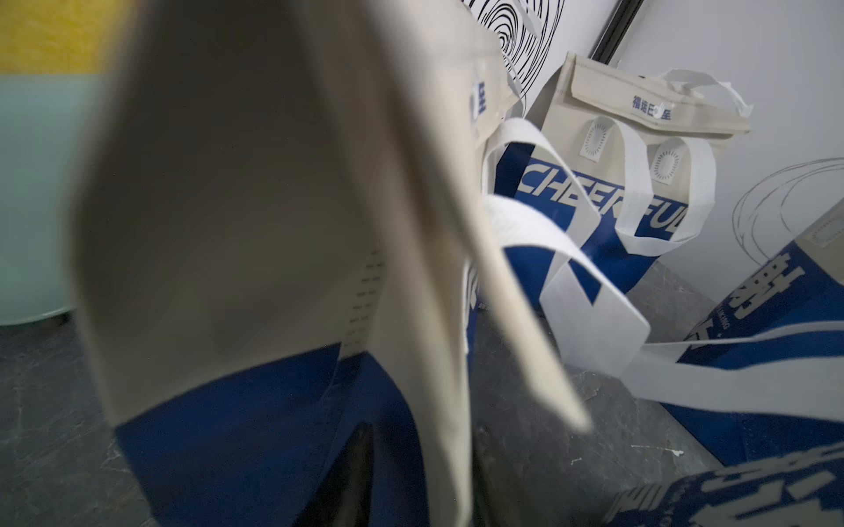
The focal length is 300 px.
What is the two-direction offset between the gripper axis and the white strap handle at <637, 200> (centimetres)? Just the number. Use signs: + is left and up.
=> -18.9, +2.1
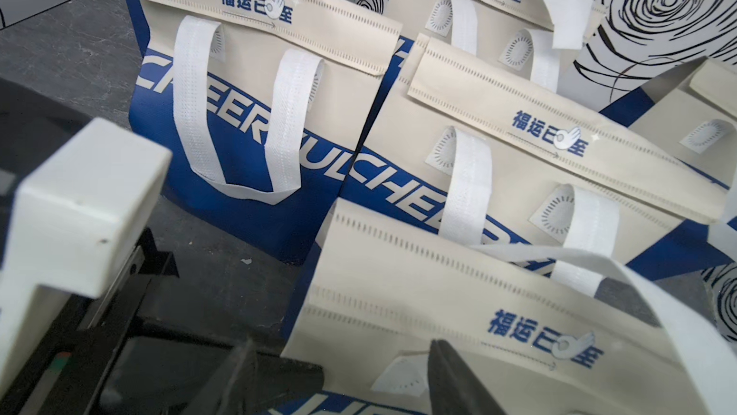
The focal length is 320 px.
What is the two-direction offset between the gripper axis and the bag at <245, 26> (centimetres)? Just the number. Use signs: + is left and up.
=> +7.3, +7.3
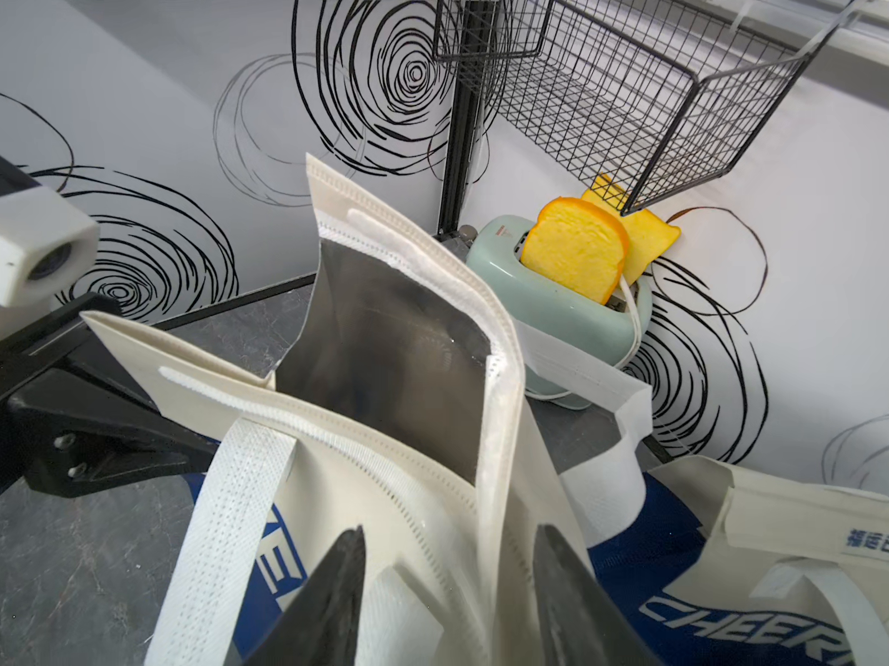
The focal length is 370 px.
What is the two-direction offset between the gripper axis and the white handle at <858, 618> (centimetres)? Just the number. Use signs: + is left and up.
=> -20.1, -11.3
